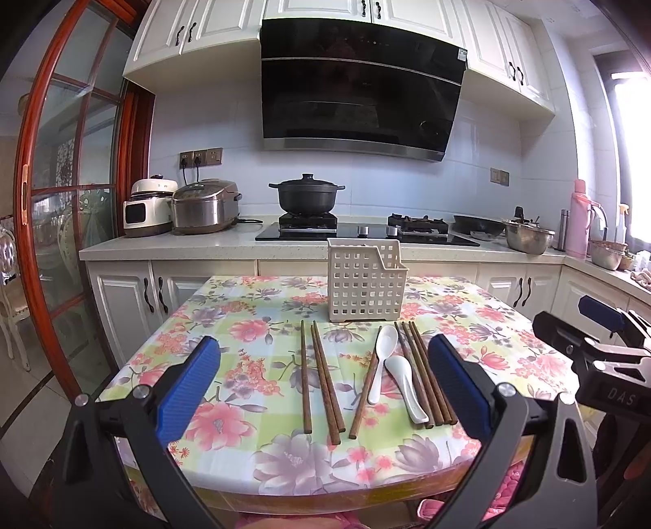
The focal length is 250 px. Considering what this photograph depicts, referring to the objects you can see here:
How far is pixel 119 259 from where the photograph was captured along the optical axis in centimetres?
67.1

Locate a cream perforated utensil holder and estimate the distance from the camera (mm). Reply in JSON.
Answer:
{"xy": [366, 280], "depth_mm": 449}

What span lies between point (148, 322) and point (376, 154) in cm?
128.8

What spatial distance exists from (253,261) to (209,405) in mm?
503

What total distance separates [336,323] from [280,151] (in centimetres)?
100.4

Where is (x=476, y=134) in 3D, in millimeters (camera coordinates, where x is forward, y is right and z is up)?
(1168, 929, 813)

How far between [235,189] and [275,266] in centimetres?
51.3

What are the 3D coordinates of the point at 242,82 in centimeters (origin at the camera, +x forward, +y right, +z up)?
(102.3, -43.9, 98.9)

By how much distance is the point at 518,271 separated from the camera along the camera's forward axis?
79.2cm

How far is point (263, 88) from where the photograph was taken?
0.85 meters

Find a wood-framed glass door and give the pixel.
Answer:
(61, 203)

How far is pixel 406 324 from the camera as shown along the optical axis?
0.47 metres

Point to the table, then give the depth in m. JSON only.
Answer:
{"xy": [252, 467], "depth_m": 0.177}

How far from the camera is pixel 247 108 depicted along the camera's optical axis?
1076mm

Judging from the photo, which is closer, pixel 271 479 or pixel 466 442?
pixel 271 479

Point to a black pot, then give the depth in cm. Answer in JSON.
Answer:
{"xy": [307, 195], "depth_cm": 87.6}

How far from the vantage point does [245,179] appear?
3.900 feet

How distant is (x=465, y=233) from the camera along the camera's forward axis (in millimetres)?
1139

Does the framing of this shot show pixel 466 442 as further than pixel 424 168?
No

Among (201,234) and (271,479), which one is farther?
(201,234)

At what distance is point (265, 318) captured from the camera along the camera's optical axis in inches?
18.96

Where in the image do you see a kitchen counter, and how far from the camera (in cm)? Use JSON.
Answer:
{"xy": [171, 243], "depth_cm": 72.3}
